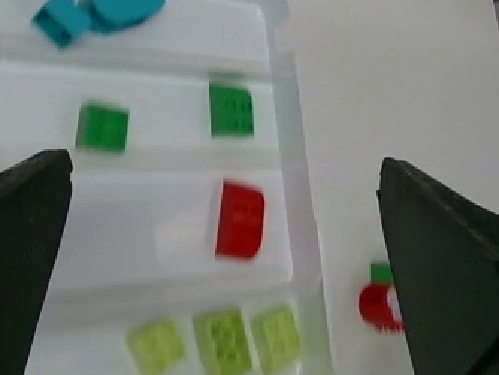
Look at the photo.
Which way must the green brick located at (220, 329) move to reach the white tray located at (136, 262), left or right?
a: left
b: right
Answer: a
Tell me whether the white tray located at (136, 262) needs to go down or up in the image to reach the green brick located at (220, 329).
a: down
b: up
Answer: a
